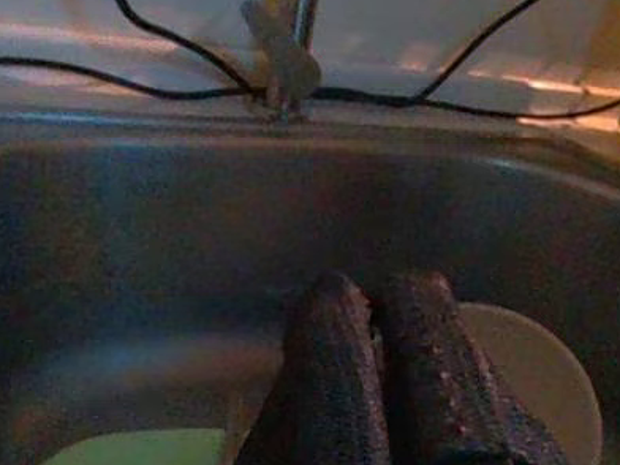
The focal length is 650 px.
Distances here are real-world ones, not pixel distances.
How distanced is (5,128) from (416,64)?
33.4cm

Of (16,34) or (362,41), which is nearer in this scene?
(16,34)

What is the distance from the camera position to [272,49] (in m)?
0.394

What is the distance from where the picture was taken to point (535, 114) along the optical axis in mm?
609

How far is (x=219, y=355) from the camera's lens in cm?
43.1

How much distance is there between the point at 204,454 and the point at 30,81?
25.5cm

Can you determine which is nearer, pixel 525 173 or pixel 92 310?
pixel 92 310

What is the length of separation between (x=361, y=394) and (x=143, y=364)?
36.7 cm

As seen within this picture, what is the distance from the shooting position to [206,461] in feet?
1.195

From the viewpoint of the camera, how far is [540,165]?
18.84 inches

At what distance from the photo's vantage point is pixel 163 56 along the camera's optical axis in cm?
44.3

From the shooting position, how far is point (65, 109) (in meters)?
0.365

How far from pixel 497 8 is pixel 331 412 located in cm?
55.1

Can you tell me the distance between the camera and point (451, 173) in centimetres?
46.1

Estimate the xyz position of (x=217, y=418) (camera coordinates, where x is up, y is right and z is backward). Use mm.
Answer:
(-119, -59, -405)

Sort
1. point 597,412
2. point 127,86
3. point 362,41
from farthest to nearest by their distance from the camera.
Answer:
point 362,41 → point 127,86 → point 597,412

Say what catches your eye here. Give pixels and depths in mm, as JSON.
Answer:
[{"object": "white plate", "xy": [552, 377], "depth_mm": 362}]

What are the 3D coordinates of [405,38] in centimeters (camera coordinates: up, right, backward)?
(15.8, 7.8, -52.7)
